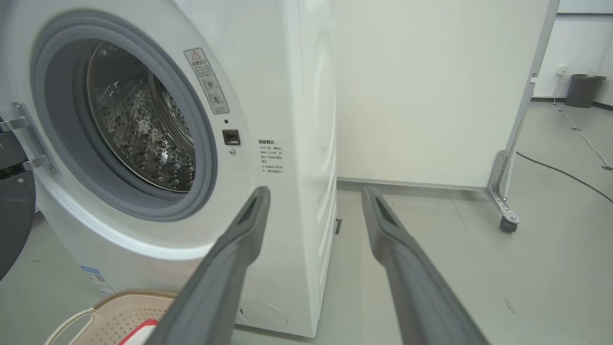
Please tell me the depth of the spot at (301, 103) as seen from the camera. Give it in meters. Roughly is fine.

about 0.30 m

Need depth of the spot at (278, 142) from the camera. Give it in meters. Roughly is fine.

about 0.29 m

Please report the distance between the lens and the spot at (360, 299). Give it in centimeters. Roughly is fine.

about 61 cm

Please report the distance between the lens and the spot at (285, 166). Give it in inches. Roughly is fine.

about 12 in

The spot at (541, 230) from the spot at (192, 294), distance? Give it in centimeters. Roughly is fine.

about 112 cm

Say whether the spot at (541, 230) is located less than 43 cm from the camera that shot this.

nope

